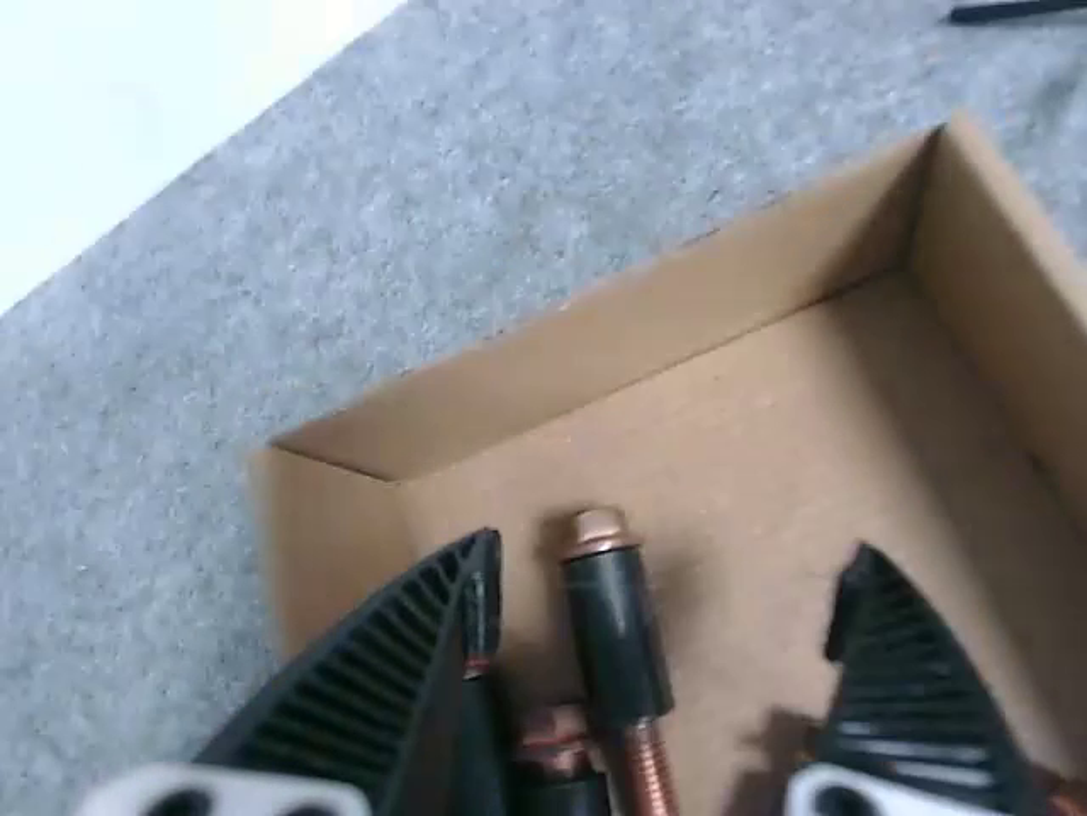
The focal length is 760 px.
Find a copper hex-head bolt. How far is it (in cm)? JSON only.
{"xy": [617, 636], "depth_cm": 15.9}
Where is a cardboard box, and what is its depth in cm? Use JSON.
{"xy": [851, 366], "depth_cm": 17.6}
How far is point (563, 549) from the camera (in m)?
0.185
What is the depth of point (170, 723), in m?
0.210
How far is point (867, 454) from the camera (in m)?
0.169
